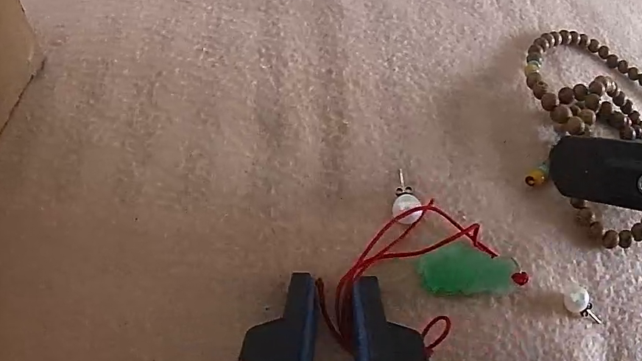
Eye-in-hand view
Judging by the image, how wide do you think the green pendant is?
Around 16 millimetres.
how far is it the green pendant at (457, 269) to the small pearl at (403, 202)
Around 25 millimetres.
